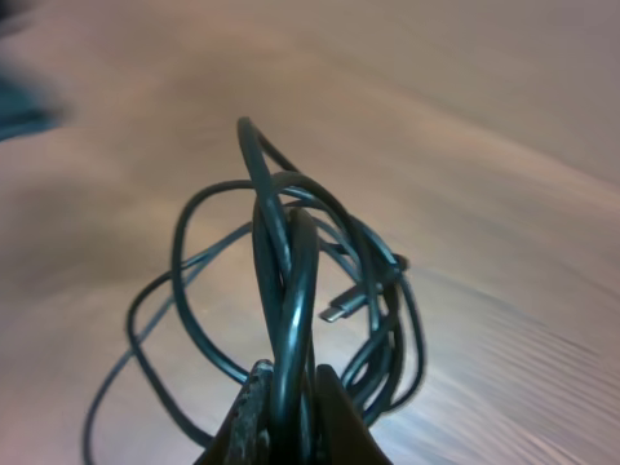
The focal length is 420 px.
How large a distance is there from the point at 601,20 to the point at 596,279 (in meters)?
0.305

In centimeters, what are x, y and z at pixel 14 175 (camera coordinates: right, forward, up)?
(-43.0, 60.3, 8.4)

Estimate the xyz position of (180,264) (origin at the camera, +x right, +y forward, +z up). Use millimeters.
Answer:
(-163, 527, -40)

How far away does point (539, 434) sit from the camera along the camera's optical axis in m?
0.442

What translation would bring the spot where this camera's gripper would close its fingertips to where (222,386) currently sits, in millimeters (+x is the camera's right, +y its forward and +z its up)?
(-96, 369, -137)

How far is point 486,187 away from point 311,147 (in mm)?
257

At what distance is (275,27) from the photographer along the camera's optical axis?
2.403 ft

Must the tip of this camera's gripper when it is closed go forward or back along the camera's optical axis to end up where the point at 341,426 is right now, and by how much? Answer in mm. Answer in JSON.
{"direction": "back", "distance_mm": 30}

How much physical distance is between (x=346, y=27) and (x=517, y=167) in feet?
1.102

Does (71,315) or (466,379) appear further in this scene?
(71,315)

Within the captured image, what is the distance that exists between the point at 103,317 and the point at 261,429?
1.651 feet

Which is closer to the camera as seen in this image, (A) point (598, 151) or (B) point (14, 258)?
(B) point (14, 258)

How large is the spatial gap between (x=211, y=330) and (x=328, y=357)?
0.141m

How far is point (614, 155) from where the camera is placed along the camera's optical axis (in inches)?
22.43

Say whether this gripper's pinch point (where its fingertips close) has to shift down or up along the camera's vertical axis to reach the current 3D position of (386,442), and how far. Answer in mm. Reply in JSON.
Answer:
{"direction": "down", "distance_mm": 185}

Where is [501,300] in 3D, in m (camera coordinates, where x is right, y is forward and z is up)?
(0.235, 0.513, -0.083)

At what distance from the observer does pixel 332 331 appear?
0.493 m

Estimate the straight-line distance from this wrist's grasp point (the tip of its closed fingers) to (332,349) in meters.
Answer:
0.402

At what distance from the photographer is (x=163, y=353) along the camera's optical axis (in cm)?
48.1

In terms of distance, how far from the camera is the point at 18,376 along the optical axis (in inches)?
18.42

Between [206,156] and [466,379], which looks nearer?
[466,379]

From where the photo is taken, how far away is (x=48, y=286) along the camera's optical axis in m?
0.520

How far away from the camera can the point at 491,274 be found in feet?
1.737

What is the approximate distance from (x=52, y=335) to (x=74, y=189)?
0.690ft

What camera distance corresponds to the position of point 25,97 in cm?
25.5

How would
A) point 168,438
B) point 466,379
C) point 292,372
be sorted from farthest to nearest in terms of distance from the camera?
point 466,379 > point 168,438 > point 292,372

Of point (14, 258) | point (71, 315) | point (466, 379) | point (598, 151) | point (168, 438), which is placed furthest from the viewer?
point (598, 151)
